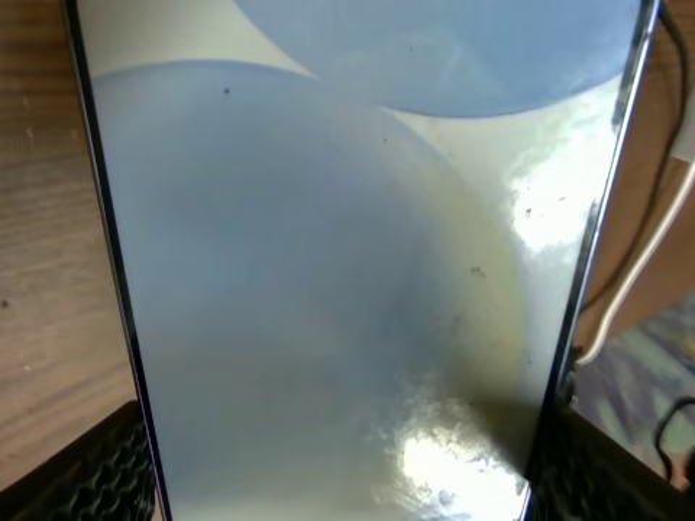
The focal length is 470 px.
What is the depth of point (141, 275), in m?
0.074
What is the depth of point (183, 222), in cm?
7.1
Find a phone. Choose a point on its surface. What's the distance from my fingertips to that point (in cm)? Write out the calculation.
Where the fingertips would meet: at (321, 428), depth ≈ 9.5 cm
Phone: at (355, 149), depth ≈ 6.7 cm
Forward = object depth - fingertip depth = 6.7 - 9.5 = -2.8 cm
Right of the fingertips ≈ 0.5 cm
Down from the fingertips ≈ -5.0 cm
Total distance = √(forward² + right² + down²) = √((-2.8)² + 0.5² + (-5.0)²) = 5.8 cm
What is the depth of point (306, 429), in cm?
8.6
